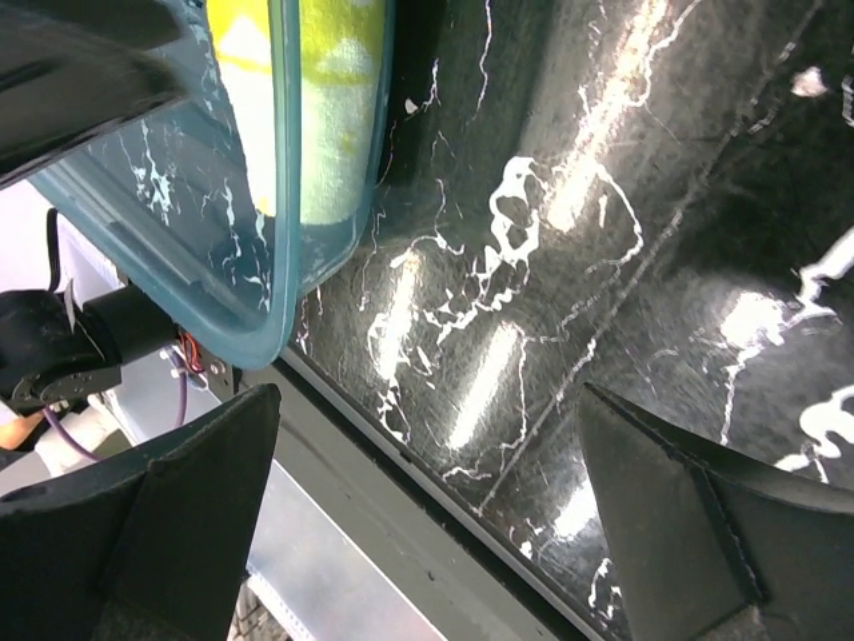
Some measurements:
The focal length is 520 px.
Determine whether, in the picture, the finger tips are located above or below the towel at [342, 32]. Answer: below
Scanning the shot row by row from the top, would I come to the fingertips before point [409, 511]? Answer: yes
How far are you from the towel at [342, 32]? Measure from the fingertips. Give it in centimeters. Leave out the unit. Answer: 12.0
